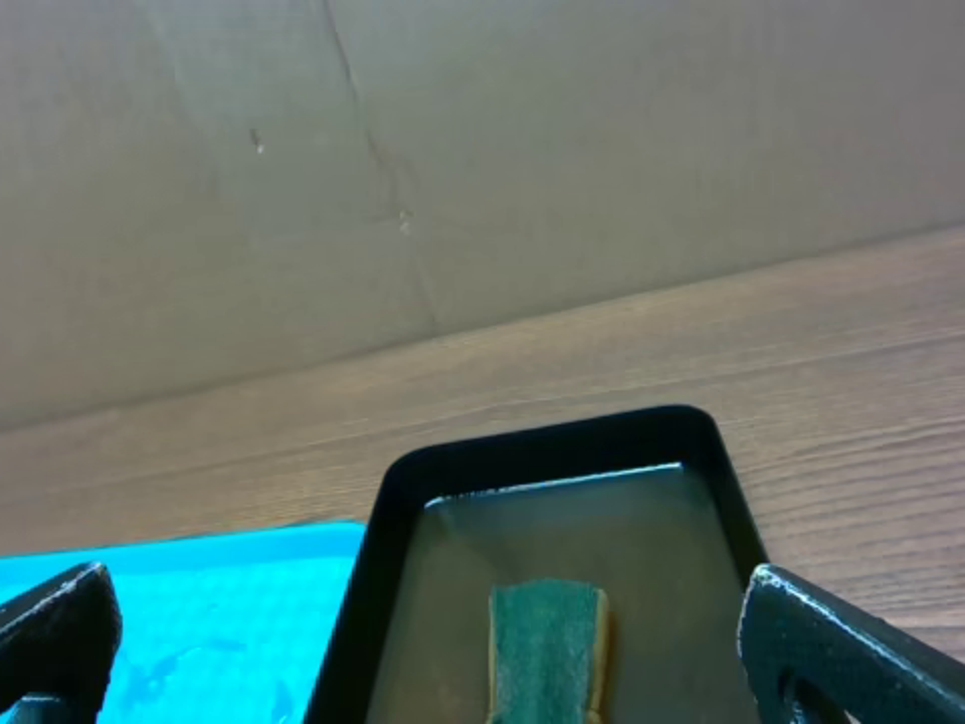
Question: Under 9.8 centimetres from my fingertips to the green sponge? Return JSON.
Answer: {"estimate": false}

